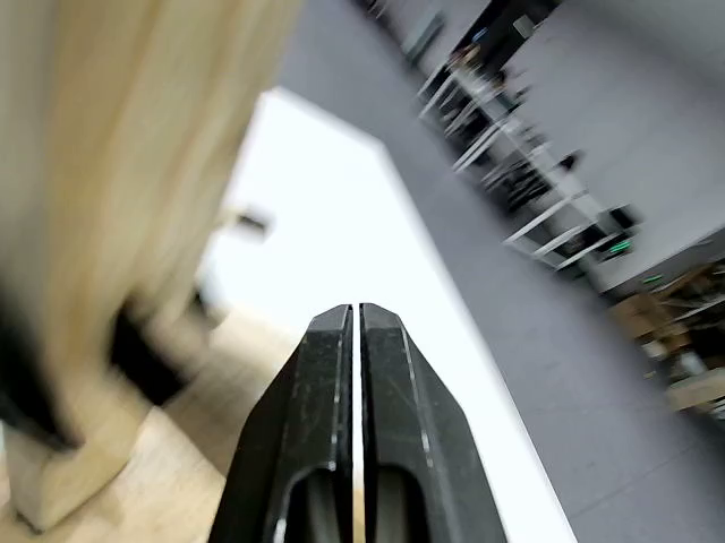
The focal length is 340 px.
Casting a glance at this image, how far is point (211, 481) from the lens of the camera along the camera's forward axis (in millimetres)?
163

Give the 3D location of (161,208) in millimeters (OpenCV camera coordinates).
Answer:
(-37, -16, 64)

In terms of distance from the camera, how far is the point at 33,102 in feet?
0.133

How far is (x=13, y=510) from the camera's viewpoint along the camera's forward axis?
0.410ft

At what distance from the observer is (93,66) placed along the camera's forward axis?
40 mm

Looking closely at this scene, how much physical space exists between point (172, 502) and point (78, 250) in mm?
143

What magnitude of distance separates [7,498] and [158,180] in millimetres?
149

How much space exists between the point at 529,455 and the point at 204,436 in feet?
1.076

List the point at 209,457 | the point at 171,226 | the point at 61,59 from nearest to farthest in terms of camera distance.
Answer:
the point at 61,59, the point at 171,226, the point at 209,457

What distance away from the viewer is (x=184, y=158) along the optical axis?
62 millimetres

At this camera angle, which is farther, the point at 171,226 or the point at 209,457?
the point at 209,457

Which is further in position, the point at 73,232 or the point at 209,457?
the point at 209,457

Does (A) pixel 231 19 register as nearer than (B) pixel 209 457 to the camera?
Yes

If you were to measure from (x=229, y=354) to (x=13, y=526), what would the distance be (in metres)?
0.115

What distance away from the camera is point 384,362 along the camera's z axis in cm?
6.8

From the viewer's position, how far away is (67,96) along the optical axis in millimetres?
41

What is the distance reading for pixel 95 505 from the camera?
0.444 ft

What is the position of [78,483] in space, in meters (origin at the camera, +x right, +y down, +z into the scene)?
(-0.102, 0.069, 0.123)

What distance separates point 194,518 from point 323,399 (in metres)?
0.136

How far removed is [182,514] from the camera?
0.149 m

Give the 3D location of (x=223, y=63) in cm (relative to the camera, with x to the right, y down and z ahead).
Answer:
(-2.2, -3.8, 5.7)

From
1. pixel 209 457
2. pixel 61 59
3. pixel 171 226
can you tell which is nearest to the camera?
pixel 61 59
